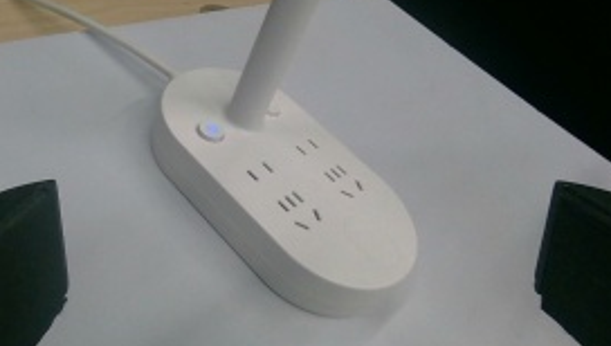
Input: If I'm looking through this camera, how far away is the small round button at 210,131? Use m.
Output: 0.270 meters.
Input: From where this photo was taken, how far away is the spot at pixel 371,241? Use m.
Output: 0.269 meters.
Input: How much farther from the viewer is the spot at pixel 374,104 than the spot at pixel 248,284? Use m.
Output: 0.179 meters.
Input: Need depth of the spot at pixel 441,153 from the camera. Use m.
Output: 0.425 meters.
Input: How far would I have to move to get from the spot at pixel 371,241 to the small round button at 210,131 in a straight line? Use m.
Output: 0.107 meters.
Input: I want to know how far the spot at pixel 441,153 is from the spot at pixel 400,308. Use m.
Output: 0.175 meters.
Input: The spot at pixel 160,306 closer than the spot at pixel 400,308? Return a boolean.
Output: True
